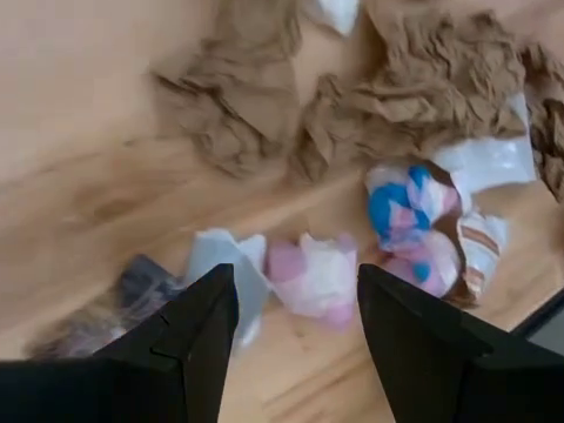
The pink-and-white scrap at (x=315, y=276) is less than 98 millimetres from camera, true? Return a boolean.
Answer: False
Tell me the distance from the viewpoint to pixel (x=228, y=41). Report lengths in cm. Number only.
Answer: 18.1
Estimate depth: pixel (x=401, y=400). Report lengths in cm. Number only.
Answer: 8.0
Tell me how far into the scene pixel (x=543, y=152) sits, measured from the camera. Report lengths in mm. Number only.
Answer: 292
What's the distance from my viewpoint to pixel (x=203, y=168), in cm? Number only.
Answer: 20.6
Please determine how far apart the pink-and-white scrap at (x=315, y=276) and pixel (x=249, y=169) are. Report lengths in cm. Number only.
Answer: 7.0
